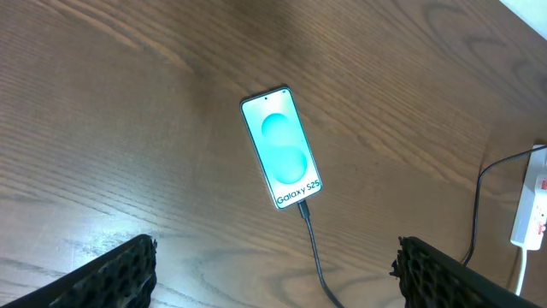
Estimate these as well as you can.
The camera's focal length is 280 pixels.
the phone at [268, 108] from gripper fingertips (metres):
0.27
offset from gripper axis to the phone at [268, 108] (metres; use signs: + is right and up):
[-0.01, -0.03]
